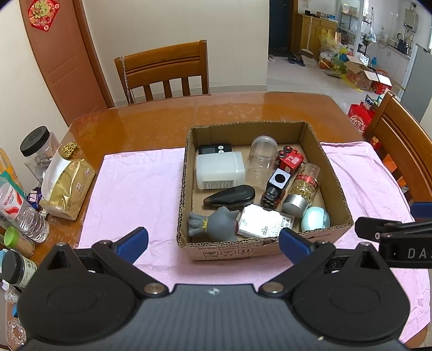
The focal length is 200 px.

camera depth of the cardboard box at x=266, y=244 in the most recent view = 25.0 cm.
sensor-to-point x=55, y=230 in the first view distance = 34.3 cm.
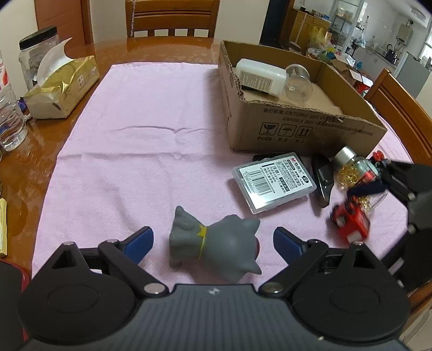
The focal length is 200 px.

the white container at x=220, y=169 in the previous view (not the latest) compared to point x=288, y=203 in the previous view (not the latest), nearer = Point x=288, y=203 in the previous view (not the latest).
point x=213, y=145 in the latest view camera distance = 25.0 cm.
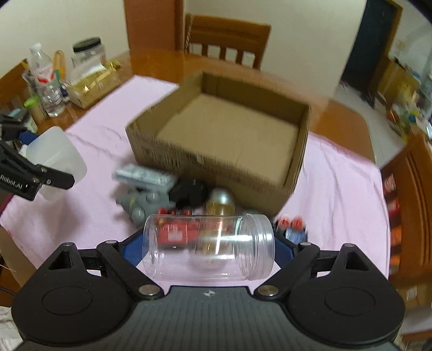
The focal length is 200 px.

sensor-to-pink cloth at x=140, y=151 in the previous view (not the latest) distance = 23.1 cm.
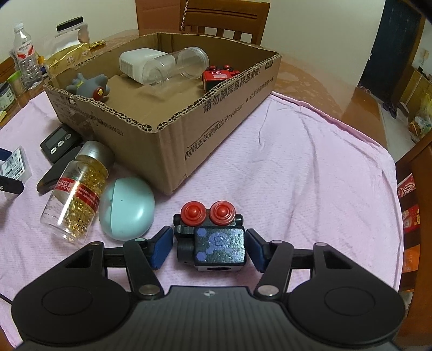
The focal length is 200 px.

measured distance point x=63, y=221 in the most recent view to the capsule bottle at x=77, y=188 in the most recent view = 3.0 cm.
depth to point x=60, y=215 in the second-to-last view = 26.8 cm.
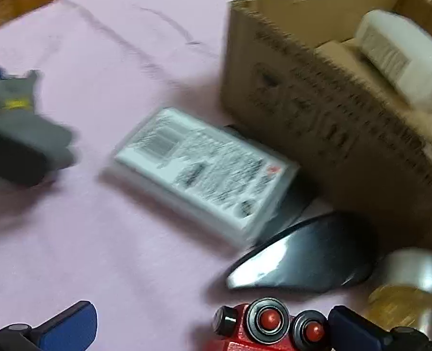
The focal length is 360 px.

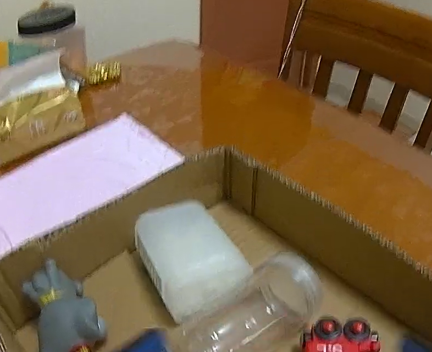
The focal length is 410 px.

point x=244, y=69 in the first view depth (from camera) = 189.1 cm.
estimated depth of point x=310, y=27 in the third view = 125.3 cm.
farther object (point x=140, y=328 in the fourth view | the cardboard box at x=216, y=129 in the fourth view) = The cardboard box at x=216, y=129 in the fourth view.
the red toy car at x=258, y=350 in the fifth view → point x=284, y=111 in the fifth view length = 12.7 cm.
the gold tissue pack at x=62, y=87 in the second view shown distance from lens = 22.3 cm.
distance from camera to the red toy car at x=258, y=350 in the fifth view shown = 11.2 cm.
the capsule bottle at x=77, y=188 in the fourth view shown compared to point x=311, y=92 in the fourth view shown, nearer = The capsule bottle at x=77, y=188 in the fourth view shown.
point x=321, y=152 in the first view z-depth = 33.1 cm.
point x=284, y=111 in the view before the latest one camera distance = 19.3 cm.
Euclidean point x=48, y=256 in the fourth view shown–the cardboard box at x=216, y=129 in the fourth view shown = 20.9 cm.
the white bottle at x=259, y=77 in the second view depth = 28.3 cm.
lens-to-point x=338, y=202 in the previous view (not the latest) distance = 19.3 cm.
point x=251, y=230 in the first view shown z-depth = 30.3 cm.
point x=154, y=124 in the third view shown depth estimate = 33.4 cm.
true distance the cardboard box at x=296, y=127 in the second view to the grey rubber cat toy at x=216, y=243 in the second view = 16.5 cm.
